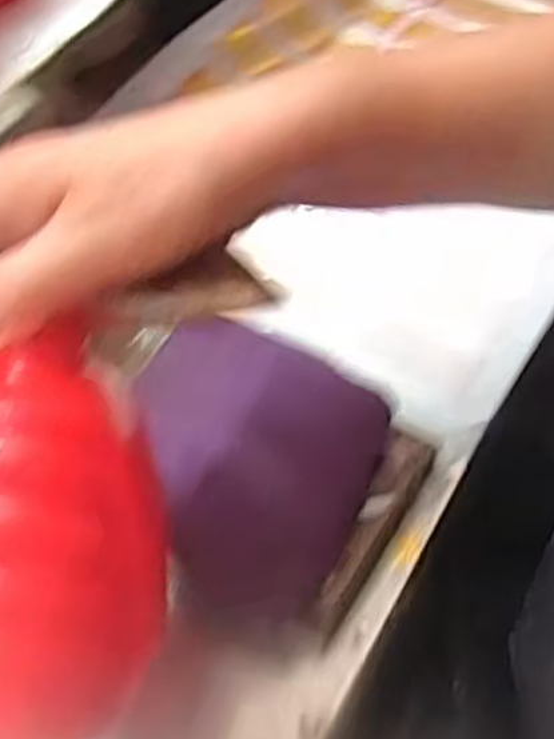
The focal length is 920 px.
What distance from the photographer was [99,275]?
304 millimetres

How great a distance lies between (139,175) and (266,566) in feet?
0.71

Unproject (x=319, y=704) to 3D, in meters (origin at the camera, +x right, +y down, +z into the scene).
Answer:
(0.021, 0.149, 0.437)

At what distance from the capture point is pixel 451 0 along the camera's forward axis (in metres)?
0.68

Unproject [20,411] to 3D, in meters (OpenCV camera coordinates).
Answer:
(-0.081, 0.012, 0.306)

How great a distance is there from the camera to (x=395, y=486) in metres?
0.45

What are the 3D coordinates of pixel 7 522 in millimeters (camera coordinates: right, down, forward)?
(-81, 45, 296)

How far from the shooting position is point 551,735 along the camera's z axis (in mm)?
315

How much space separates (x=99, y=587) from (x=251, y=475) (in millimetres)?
139

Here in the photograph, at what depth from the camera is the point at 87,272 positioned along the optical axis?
0.30 metres

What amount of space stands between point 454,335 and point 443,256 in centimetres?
4.8

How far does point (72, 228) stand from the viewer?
0.29 meters

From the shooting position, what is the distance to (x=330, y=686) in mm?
439

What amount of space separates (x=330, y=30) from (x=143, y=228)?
422 mm

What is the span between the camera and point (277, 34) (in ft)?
2.07

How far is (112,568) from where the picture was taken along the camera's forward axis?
0.31 metres

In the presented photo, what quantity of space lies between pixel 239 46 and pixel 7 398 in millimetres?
396
